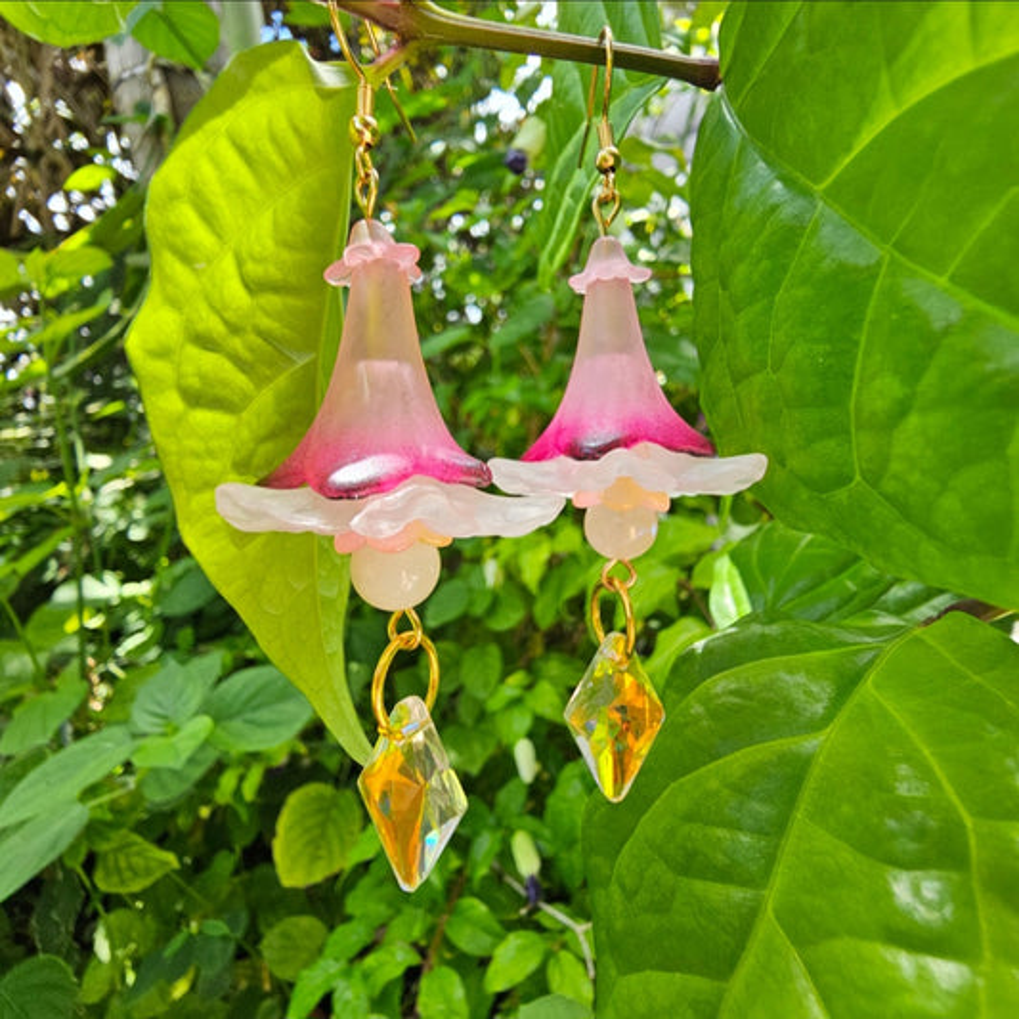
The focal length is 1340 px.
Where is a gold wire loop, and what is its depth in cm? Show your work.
Location: (605, 142)
Opposite edges: (603, 29), (605, 234)
Span in the image = sqrt((605 - 603)^2 + (234 - 29)^2) = 205 px
Physical span ≈ 2.2 cm
Distance from the camera = focal length * physical span / span in the image = 1340 * 2.2 / 205 = 14.4 cm
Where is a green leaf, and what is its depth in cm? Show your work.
Location: (255, 341)
Opposite edges: (243, 54), (352, 754)
Span in the image = sqrt((352 - 243)^2 + (754 - 54)^2) = 708 px
Physical span ≈ 7.9 cm
Distance from the camera = focal length * physical span / span in the image = 1340 * 7.9 / 708 = 15.0 cm
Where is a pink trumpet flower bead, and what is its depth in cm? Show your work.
Location: (620, 425)
Opposite edges: (597, 241), (635, 555)
Span in the image = sqrt((635 - 597)^2 + (555 - 241)^2) = 316 px
Physical span ≈ 3.2 cm
Distance from the camera = focal length * physical span / span in the image = 1340 * 3.2 / 316 = 13.6 cm
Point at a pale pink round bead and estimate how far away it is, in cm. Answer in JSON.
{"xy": [394, 576], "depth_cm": 13.3}
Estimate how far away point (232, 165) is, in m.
0.15
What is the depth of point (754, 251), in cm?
12.0
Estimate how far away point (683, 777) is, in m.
0.14
